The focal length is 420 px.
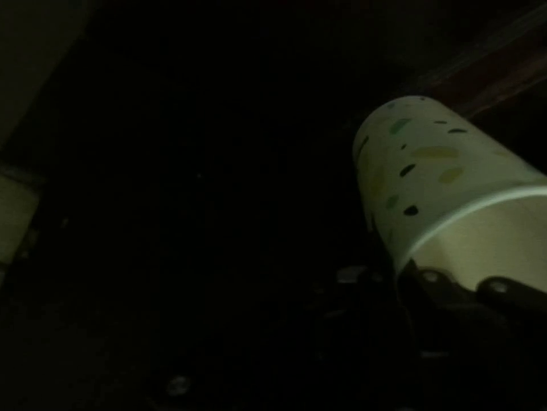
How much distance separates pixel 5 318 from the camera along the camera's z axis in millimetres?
129

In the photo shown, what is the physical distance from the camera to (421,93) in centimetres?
22.5

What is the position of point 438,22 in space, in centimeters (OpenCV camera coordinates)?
(8.1, -8.9, 19.9)

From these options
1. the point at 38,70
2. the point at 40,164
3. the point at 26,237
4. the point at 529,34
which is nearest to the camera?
the point at 26,237

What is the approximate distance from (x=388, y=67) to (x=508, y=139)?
93mm

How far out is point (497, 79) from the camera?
0.705ft

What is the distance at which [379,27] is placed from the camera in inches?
7.96

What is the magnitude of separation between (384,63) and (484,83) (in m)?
0.055

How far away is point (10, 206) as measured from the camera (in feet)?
0.454

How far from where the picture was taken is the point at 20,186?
14.4 centimetres

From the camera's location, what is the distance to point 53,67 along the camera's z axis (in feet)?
0.747

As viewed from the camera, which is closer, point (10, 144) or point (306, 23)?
point (10, 144)

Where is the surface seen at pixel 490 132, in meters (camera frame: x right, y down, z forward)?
(0.132, -0.044, 0.243)

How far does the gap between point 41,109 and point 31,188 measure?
0.149 ft

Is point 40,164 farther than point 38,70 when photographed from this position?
No

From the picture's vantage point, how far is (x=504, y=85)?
0.217 m

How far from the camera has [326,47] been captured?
21.2cm

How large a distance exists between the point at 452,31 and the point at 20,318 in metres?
0.215

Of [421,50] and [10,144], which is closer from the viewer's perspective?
[10,144]

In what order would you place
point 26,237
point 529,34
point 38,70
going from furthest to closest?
point 38,70, point 529,34, point 26,237

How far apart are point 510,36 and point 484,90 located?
0.030 meters

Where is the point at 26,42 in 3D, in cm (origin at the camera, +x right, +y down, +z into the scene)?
(-12.0, -8.0, 21.7)

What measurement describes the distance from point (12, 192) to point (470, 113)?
22.3 centimetres
